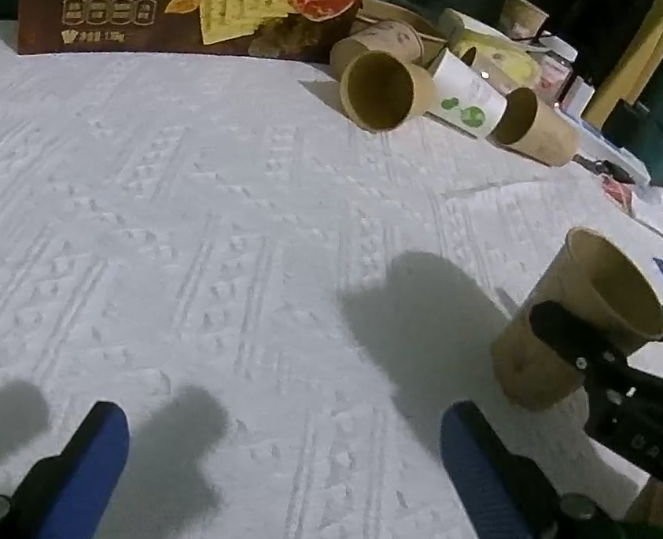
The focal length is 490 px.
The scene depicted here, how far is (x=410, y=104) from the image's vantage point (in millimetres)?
406

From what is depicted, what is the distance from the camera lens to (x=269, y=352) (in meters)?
0.214

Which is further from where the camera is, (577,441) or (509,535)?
(577,441)

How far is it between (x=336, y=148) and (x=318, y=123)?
3.6cm

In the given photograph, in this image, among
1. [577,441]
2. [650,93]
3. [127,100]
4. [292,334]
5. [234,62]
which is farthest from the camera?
[650,93]

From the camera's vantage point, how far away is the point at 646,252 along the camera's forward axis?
48.5 centimetres

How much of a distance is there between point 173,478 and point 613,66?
121.3 cm

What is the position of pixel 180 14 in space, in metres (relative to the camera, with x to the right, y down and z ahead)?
(-0.128, -0.227, 0.370)

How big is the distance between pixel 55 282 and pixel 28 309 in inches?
0.78

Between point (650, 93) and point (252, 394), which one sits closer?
point (252, 394)

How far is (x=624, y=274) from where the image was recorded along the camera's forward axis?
0.791 feet

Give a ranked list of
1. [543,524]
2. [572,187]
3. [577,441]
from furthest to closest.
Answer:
[572,187] > [577,441] > [543,524]

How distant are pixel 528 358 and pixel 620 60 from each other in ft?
3.369

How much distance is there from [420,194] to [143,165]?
0.665 feet

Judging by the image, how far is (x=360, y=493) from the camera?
0.182 metres

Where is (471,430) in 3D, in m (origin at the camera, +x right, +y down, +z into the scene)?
(0.033, 0.037, 0.104)

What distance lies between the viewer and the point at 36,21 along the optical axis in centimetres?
30.3

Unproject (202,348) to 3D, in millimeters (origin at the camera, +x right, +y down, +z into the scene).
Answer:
(-56, 34, 202)

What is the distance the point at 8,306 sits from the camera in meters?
0.174

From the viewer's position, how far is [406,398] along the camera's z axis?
225mm

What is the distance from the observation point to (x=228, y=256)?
0.246 m

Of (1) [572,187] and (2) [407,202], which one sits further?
(1) [572,187]

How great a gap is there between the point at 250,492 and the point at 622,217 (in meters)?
0.550
